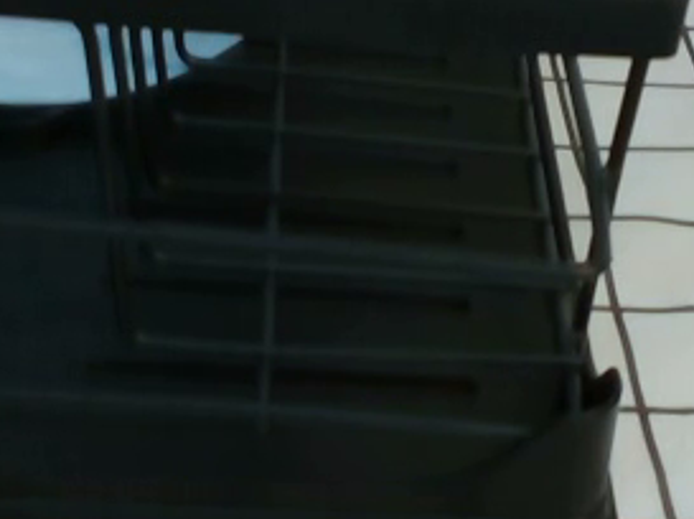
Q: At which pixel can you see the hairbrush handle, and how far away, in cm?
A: no hairbrush handle in this image
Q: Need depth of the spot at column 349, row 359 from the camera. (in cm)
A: ~38.4 cm
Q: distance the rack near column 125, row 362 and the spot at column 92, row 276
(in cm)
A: ~3.4 cm
